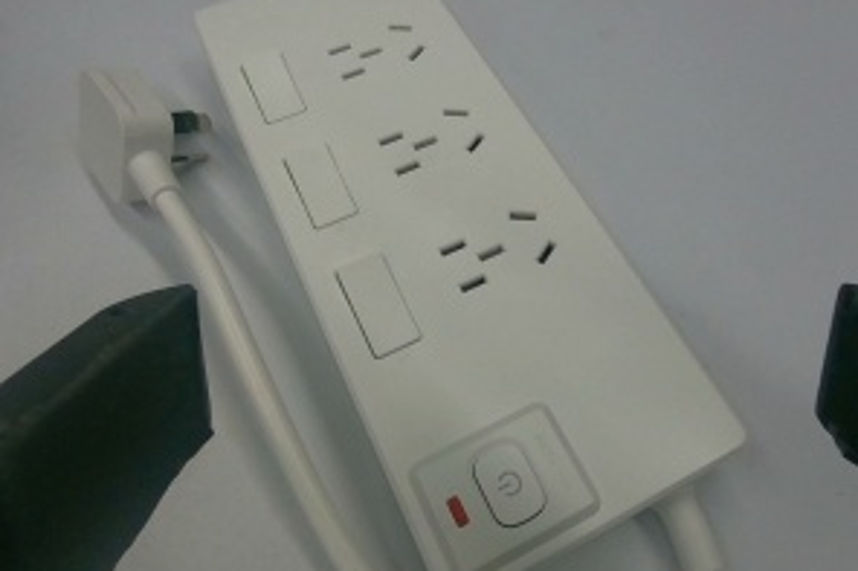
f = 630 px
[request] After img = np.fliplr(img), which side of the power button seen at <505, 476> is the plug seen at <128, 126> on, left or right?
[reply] right
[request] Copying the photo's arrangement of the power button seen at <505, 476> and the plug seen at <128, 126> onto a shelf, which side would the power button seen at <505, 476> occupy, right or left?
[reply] right
